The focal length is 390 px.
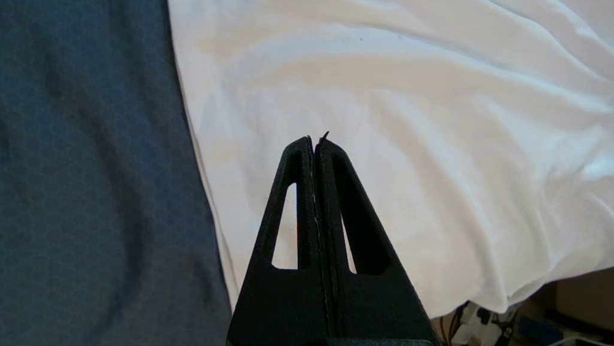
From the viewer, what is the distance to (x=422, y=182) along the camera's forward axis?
352 mm

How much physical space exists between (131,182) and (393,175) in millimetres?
208

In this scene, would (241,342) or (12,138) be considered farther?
(12,138)

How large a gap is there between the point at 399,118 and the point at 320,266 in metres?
0.258

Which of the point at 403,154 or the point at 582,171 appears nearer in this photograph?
the point at 403,154

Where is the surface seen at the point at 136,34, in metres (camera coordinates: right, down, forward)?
(-0.096, -0.078, 0.209)

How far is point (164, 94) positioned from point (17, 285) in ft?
0.416

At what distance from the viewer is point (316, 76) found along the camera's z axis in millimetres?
274

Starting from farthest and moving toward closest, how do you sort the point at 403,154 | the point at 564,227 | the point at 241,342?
the point at 564,227, the point at 403,154, the point at 241,342

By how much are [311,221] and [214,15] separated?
18.1cm

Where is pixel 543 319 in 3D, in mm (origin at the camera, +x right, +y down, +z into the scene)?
(775, 483, 1338)

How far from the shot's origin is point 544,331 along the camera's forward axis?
4.289ft

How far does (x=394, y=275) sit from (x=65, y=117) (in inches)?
7.33

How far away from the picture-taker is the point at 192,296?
0.818ft

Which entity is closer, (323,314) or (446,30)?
(323,314)

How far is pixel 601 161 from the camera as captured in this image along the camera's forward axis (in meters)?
0.527

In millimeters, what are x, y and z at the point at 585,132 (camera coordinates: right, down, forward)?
(341, -50, 499)

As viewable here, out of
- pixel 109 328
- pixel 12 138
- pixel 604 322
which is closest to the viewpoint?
pixel 12 138

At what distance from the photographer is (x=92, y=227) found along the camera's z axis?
0.676ft

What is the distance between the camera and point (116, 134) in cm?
20.6

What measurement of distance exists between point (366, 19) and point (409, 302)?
25.7 centimetres

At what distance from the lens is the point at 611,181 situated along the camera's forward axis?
0.546m

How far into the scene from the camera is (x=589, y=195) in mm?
517
